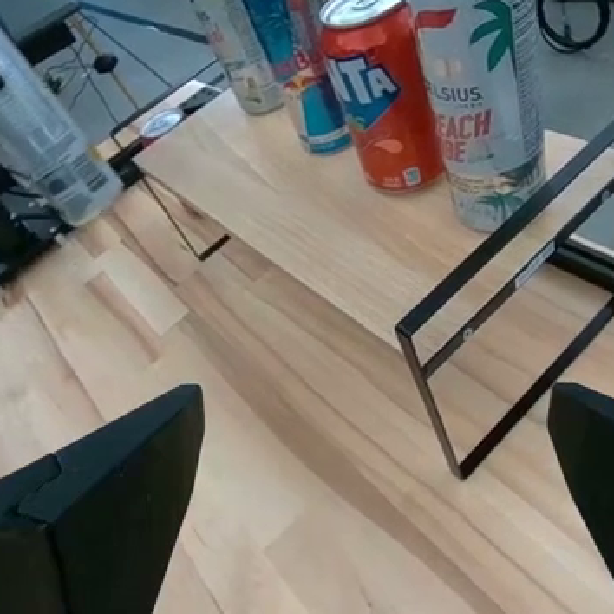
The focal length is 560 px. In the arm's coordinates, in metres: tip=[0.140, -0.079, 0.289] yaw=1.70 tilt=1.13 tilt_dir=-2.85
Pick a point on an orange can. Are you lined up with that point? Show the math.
Orange can: at (366, 40)
Where the gripper would land if lowered straight down: below the image
Error right in the image ~ -0.002 m
Error up in the image ~ 0.256 m
Image right, in the arm's axes = (cos(yaw), sin(yaw)) = (cos(1.70), sin(1.70)) = (-0.129, 0.992)
Image up, in the arm's axes = (-sin(yaw), cos(yaw)) = (-0.992, -0.129)
Move = error right * image right + error up * image up = -0.002 * (-0.129, 0.992) + 0.256 * (-0.992, -0.129) = (-0.254, -0.035) m
New position = tip + move = (0.140, -0.079) + (-0.254, -0.035) = (-0.114, -0.114) m
Distance to move = sqrt((-0.254)**2 + (-0.035)**2) = 0.256 m
Lined up (within 0.02 m)? 0.256 >= 0.02, so no
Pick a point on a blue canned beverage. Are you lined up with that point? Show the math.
Blue canned beverage: at (313, 106)
Where the gripper would land if lowered straight down: below the image
Error right in the image ~ -0.058 m
Error up in the image ~ 0.331 m
Image right, in the arm's axes = (cos(yaw), sin(yaw)) = (cos(1.70), sin(1.70)) = (-0.129, 0.992)
Image up, in the arm's axes = (-sin(yaw), cos(yaw)) = (-0.992, -0.129)
Move = error right * image right + error up * image up = -0.058 * (-0.129, 0.992) + 0.331 * (-0.992, -0.129) = (-0.321, -0.100) m
New position = tip + move = (0.140, -0.079) + (-0.321, -0.100) = (-0.181, -0.179) m
Distance to move = sqrt((-0.321)**2 + (-0.100)**2) = 0.336 m
Lined up (within 0.02 m)? 0.336 >= 0.02, so no
